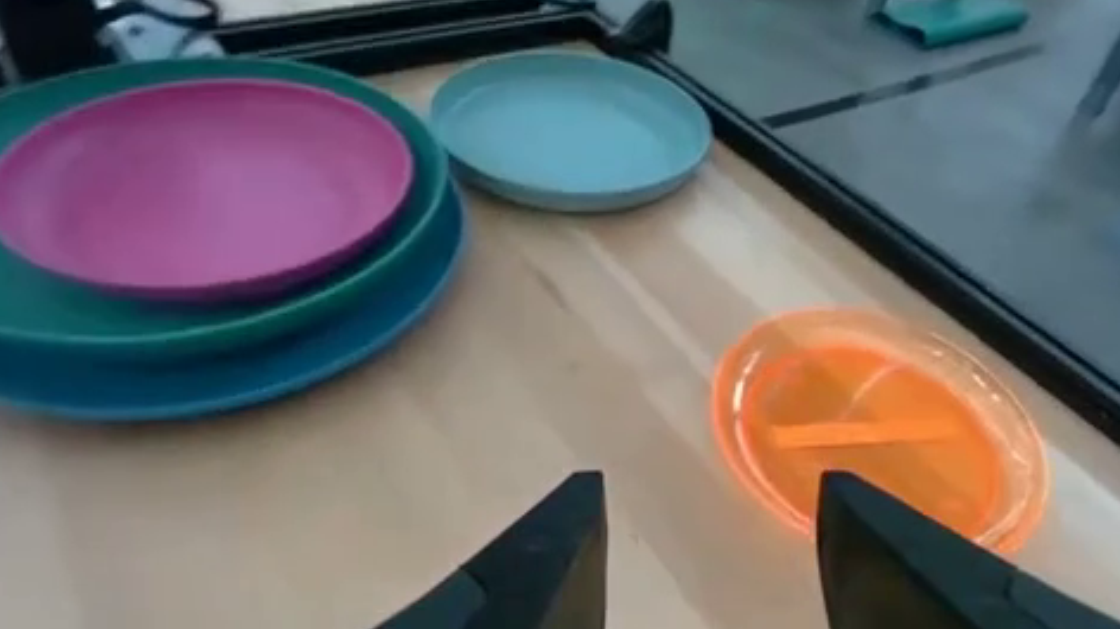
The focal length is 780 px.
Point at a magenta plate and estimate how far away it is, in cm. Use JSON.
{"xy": [198, 191], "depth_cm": 38.9}
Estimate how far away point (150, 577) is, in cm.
27.4
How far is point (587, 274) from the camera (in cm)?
42.3
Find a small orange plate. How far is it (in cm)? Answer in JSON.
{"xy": [845, 392], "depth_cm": 38.4}
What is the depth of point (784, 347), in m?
0.398
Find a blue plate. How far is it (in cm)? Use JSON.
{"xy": [573, 131], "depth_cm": 52.0}
